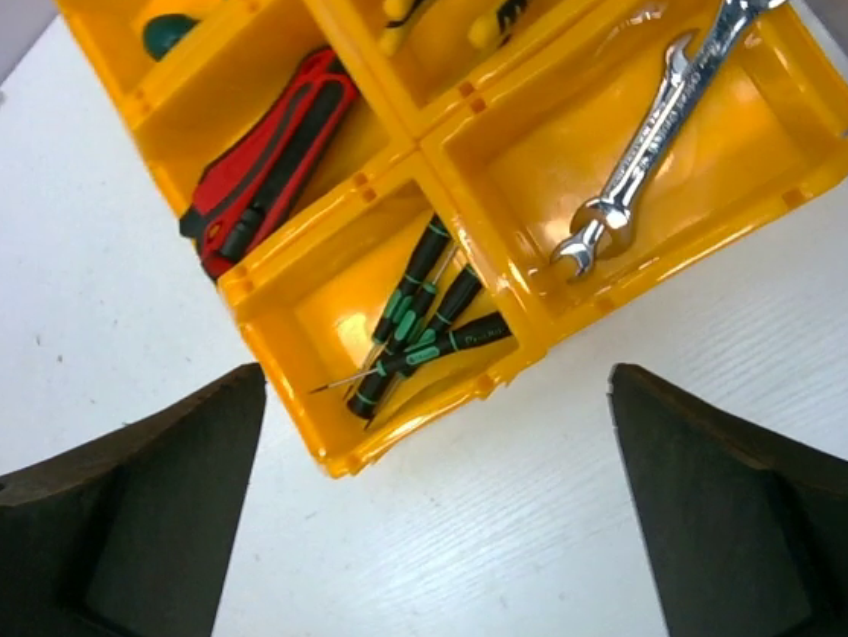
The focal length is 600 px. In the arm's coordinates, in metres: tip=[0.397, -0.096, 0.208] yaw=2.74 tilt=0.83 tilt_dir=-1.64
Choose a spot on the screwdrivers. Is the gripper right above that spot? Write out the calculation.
Screwdrivers: pixel (413, 320)
Where the gripper would land: (540, 313)
Error right in the image ≈ -0.090 m
Error up in the image ≈ -0.013 m
Image right, in the arm's axes = (cos(yaw), sin(yaw)) = (cos(2.74), sin(2.74)) = (-0.920, 0.391)
Image up, in the arm's axes = (-sin(yaw), cos(yaw)) = (-0.391, -0.920)
Move = error right × image right + error up × image up = -0.090 × (-0.920, 0.391) + (-0.013) × (-0.391, -0.920) = (0.088, -0.023) m
Goal = tip + move = (0.397, -0.096) + (0.088, -0.023) = (0.485, -0.119) m
Length of the move = √(0.088² + (-0.023)²) = 0.091 m
Lined up (within 0.02 m)? 0.091 ≥ 0.02, so no
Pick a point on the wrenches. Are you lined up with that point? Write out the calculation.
Wrenches: pixel (664, 107)
Where the gripper would land: (540, 313)
Error right in the image ≈ 0.055 m
Error up in the image ≈ 0.105 m
Image right, in the arm's axes = (cos(yaw), sin(yaw)) = (cos(2.74), sin(2.74)) = (-0.920, 0.391)
Image up, in the arm's axes = (-sin(yaw), cos(yaw)) = (-0.391, -0.920)
Move = error right × image right + error up × image up = 0.055 × (-0.920, 0.391) + 0.105 × (-0.391, -0.920) = (-0.092, -0.075) m
Goal = tip + move = (0.397, -0.096) + (-0.092, -0.075) = (0.305, -0.171) m
Length of the move = √((-0.092)² + (-0.075)²) = 0.119 m
Lined up (within 0.02 m)? 0.119 ≥ 0.02, so no
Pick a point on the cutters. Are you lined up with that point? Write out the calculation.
Cutters: pixel (268, 160)
Where the gripper would land: (540, 313)
Error right in the image ≈ -0.164 m
Error up in the image ≈ 0.084 m
Image right, in the arm's axes = (cos(yaw), sin(yaw)) = (cos(2.74), sin(2.74)) = (-0.920, 0.391)
Image up, in the arm's axes = (-sin(yaw), cos(yaw)) = (-0.391, -0.920)
Move = error right × image right + error up × image up = -0.164 × (-0.920, 0.391) + 0.084 × (-0.391, -0.920) = (0.118, -0.141) m
Goal = tip + move = (0.397, -0.096) + (0.118, -0.141) = (0.515, -0.237) m
Length of the move = √(0.118² + (-0.141)²) = 0.184 m
Lined up (within 0.02 m)? 0.184 ≥ 0.02, so no
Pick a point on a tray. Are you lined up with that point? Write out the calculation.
Tray: pixel (740, 145)
Where the gripper would land: (540, 313)
Error right in the image ≈ 0.094 m
Error up in the image ≈ 0.084 m
Image right, in the arm's axes = (cos(yaw), sin(yaw)) = (cos(2.74), sin(2.74)) = (-0.920, 0.391)
Image up, in the arm's axes = (-sin(yaw), cos(yaw)) = (-0.391, -0.920)
Move = error right × image right + error up × image up = 0.094 × (-0.920, 0.391) + 0.084 × (-0.391, -0.920) = (-0.119, -0.041) m
Goal = tip + move = (0.397, -0.096) + (-0.119, -0.041) = (0.278, -0.137) m
Length of the move = √((-0.119)² + (-0.041)²) = 0.126 m
Lined up (within 0.02 m)? 0.126 ≥ 0.02, so no
